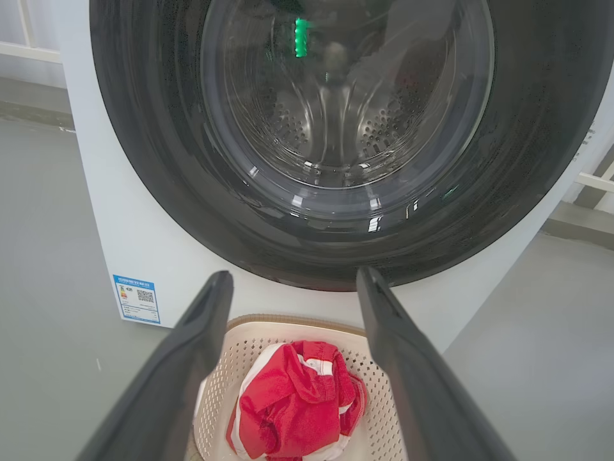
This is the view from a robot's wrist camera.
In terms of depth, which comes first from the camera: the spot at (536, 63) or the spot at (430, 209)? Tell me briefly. Should be the spot at (536, 63).
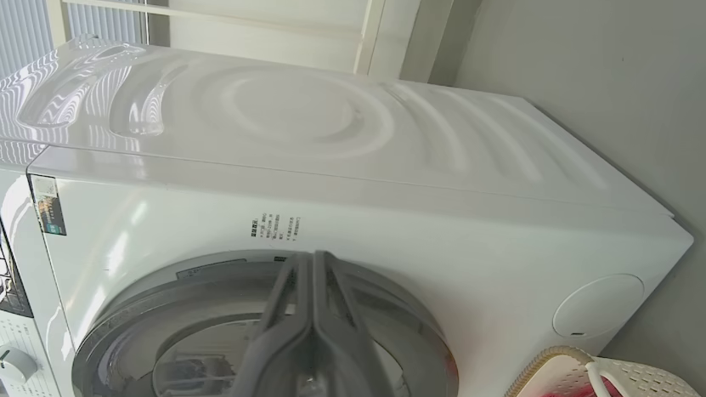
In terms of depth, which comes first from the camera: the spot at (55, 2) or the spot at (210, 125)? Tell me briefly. Should be the spot at (210, 125).
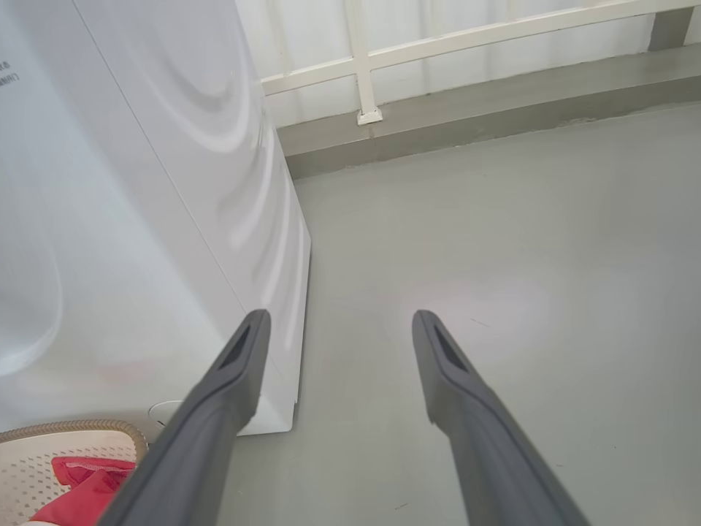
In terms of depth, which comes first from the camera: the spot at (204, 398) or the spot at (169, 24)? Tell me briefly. Should be the spot at (204, 398).
